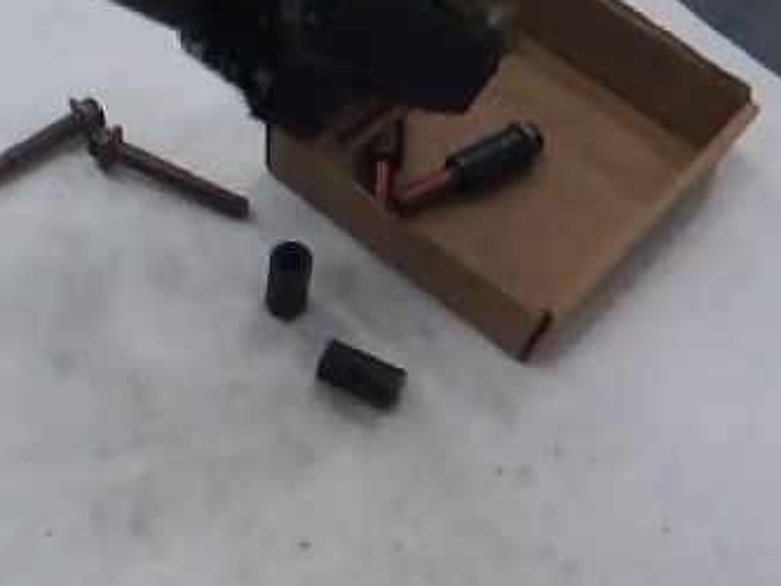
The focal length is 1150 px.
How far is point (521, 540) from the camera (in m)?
0.452
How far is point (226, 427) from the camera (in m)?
0.464
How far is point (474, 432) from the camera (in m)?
0.470
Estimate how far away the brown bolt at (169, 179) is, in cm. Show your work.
True span: about 7.1 cm
Edges: (90, 136), (236, 217)
Span in pixels = sqrt((236 - 90)^2 + (217 - 136)^2) = 167 px
Distance from the camera = focal length * true span / span in pixels = 1150 * 7.1 / 167 = 48.9 cm
